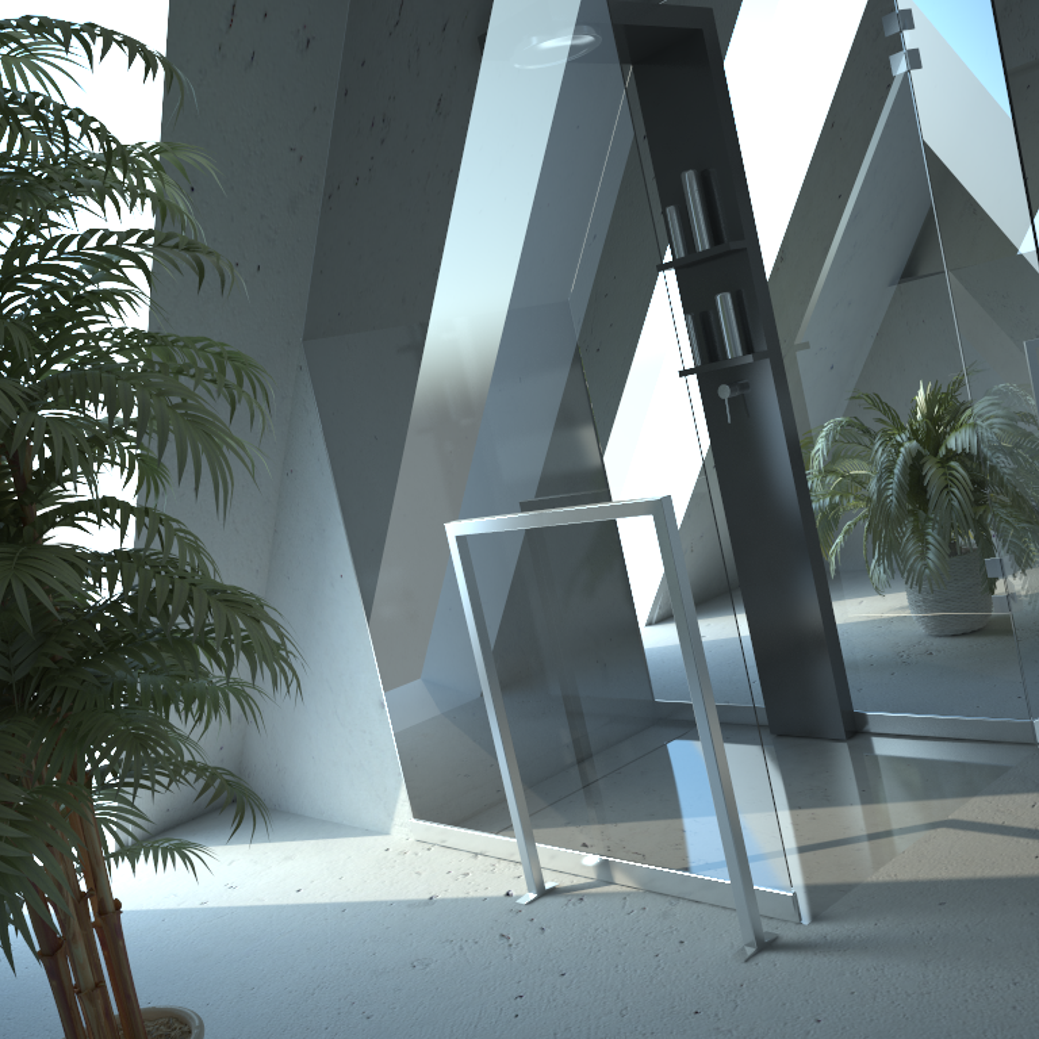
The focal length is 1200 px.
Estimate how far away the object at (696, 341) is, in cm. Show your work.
Endpoints: (690, 314), (702, 366)
True size: about 14.7 cm
Size in pixels = sqrt((702 - 690)^2 + (366 - 314)^2) = 53 px
Depth = focal length * true size / size in pixels = 1200 * 14.7 / 53 = 332.8 cm
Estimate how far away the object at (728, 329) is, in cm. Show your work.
Endpoints: (722, 292), (736, 358)
True size: about 18.1 cm
Size in pixels = sqrt((736 - 722)^2 + (358 - 292)^2) = 67 px
Depth = focal length * true size / size in pixels = 1200 * 18.1 / 67 = 324.2 cm
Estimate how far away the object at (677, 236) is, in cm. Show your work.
Endpoints: (668, 205), (681, 258)
True size: about 14.8 cm
Size in pixels = sqrt((681 - 668)^2 + (258 - 205)^2) = 55 px
Depth = focal length * true size / size in pixels = 1200 * 14.8 / 55 = 322.9 cm
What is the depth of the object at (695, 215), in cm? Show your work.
Endpoints: (688, 169), (706, 250)
True size: about 22.1 cm
Size in pixels = sqrt((706 - 688)^2 + (250 - 169)^2) = 83 px
Depth = focal length * true size / size in pixels = 1200 * 22.1 / 83 = 319.5 cm
